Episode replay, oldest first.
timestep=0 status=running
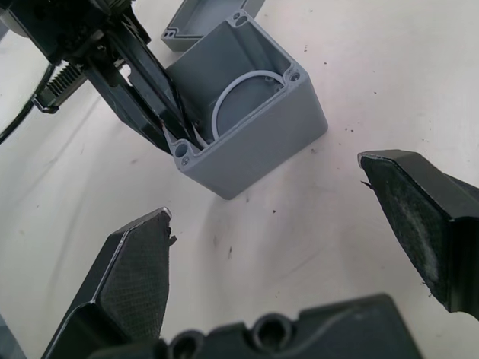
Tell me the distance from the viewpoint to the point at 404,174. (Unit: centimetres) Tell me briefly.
Somewhere near 7.5 centimetres.
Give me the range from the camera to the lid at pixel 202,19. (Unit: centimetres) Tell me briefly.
Its depth is about 24.9 centimetres.
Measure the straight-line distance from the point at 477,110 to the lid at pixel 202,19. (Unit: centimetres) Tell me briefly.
Roughly 20.8 centimetres.
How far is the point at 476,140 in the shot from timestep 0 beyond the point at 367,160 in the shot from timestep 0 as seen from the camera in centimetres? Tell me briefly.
My estimate is 3.5 centimetres.
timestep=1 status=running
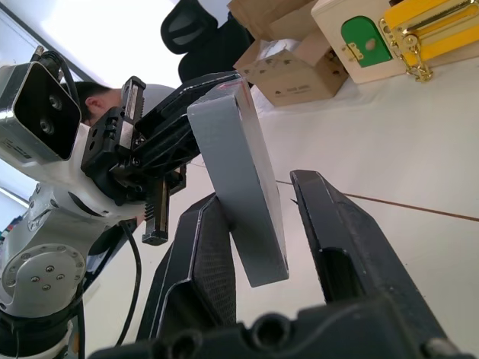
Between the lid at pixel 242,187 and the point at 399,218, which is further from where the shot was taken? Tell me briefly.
The point at 399,218 is further away.
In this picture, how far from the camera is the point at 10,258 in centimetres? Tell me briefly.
Estimated at 19.8 centimetres.
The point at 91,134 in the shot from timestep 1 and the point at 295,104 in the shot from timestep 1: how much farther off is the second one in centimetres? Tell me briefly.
The gap is 38.0 centimetres.
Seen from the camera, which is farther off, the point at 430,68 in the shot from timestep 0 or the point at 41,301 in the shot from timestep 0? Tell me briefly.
Farther: the point at 41,301 in the shot from timestep 0
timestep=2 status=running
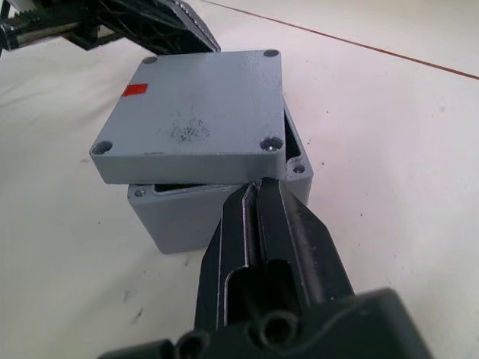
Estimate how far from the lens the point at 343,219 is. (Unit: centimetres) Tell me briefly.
I'd say 14.4 centimetres.
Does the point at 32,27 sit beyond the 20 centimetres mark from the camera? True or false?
False
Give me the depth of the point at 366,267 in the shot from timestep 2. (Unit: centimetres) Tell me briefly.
Looks like 13.1 centimetres.
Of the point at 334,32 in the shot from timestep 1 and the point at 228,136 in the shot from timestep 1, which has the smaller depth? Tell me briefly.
That would be the point at 228,136 in the shot from timestep 1.
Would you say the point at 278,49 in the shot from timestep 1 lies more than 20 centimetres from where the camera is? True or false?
True
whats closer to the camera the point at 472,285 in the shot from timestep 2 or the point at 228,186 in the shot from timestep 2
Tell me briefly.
The point at 228,186 in the shot from timestep 2, by the look of it.
